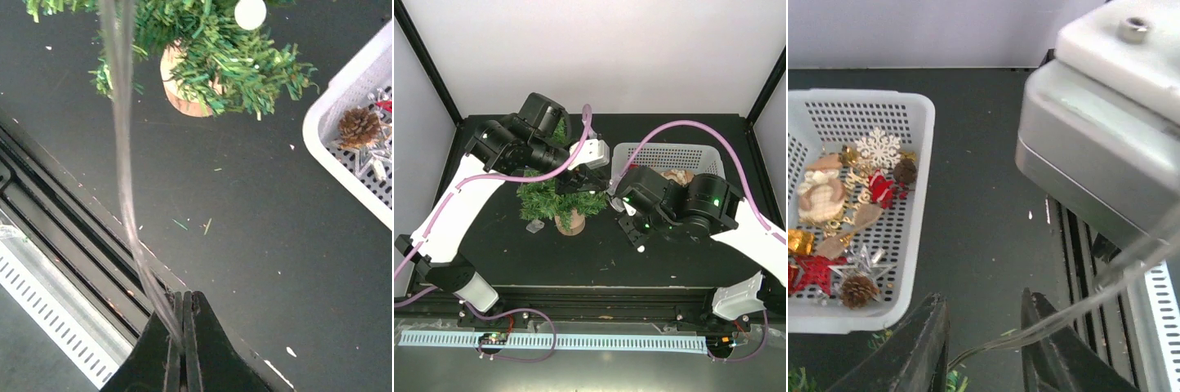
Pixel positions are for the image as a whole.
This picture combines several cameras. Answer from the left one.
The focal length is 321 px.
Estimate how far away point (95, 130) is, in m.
0.44
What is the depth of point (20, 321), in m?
0.42
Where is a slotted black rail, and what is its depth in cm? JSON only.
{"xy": [37, 212], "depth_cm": 43.4}
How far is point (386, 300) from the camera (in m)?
0.38
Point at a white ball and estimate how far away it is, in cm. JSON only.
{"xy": [251, 12], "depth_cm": 15.5}
